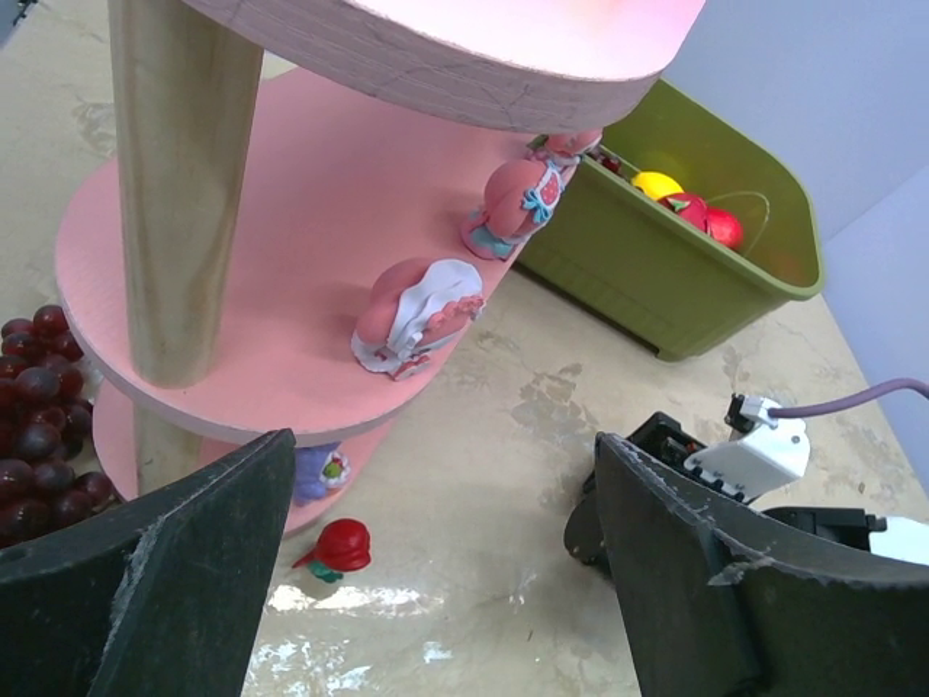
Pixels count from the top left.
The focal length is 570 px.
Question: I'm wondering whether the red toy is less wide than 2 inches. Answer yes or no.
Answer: yes

